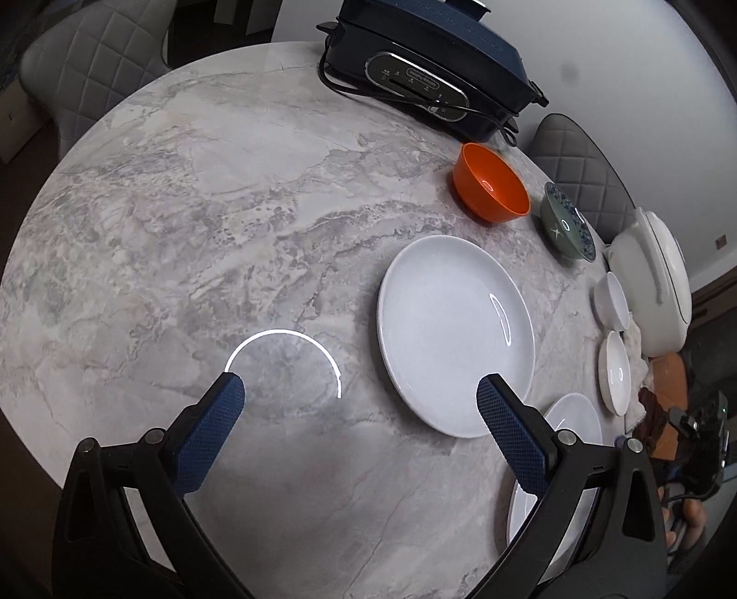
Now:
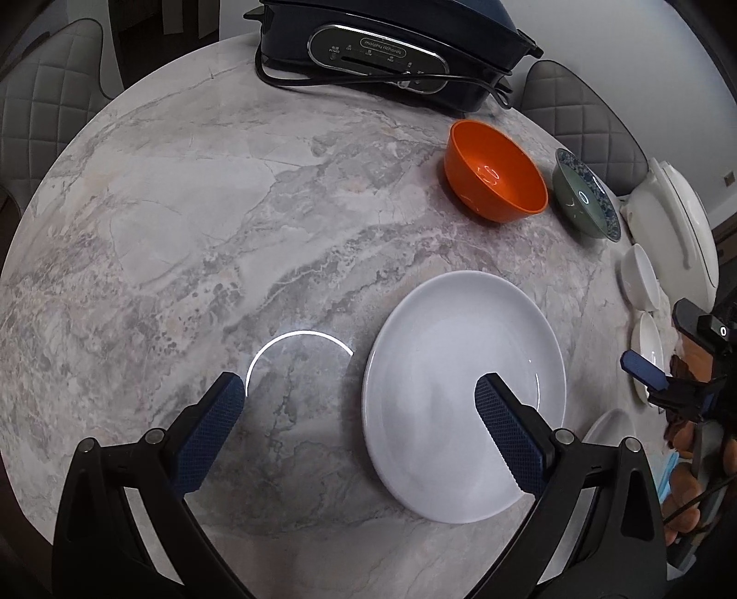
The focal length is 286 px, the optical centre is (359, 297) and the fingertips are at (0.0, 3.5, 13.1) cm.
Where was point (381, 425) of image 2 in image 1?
[390, 334]
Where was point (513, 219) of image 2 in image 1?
[501, 220]
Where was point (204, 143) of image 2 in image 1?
[276, 115]
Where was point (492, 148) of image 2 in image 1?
[493, 169]
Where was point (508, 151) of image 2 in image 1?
[505, 174]
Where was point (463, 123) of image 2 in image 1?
[473, 145]
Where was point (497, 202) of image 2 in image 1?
[490, 202]
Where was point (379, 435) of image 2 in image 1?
[389, 341]
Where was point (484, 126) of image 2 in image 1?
[489, 152]
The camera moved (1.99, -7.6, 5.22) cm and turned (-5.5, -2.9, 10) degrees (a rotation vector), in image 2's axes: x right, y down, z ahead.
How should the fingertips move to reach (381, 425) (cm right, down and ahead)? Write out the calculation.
Match in image 1: (390, 334)
Lens distortion: too large to triangulate
Depth: about 15.7 cm
Right of the camera: about 1.3 cm
Down from the camera: about 7.6 cm
From the fingertips = (right, down, depth) - fingertips = (1.3, 7.6, 15.7) - (0.0, 3.5, 13.1) = (1.3, 4.1, 2.6) cm
Is that point where the fingertips would close? no
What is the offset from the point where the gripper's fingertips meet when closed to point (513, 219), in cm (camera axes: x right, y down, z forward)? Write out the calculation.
Match in image 1: (501, 220)
Lens distortion: too large to triangulate
Depth: about 21.8 cm
Right of the camera: about 13.5 cm
Down from the camera: about -6.8 cm
From the fingertips = (right, down, depth) - fingertips = (13.5, -6.8, 21.8) - (0.0, 3.5, 13.1) = (13.5, -10.3, 8.7) cm
Is that point where the fingertips would close? no
